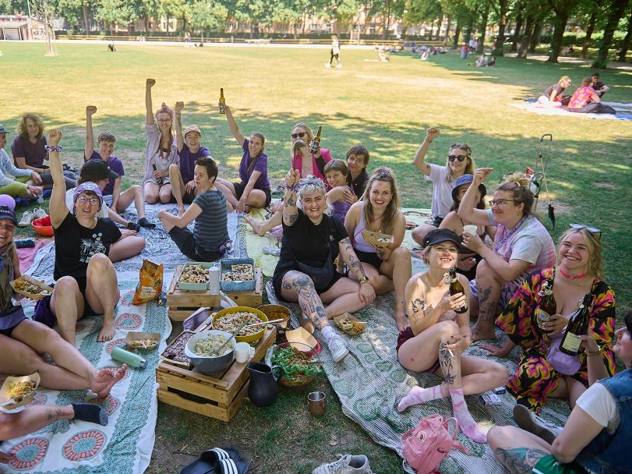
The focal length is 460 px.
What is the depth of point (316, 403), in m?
3.988
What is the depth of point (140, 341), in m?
4.855
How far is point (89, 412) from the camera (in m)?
3.754
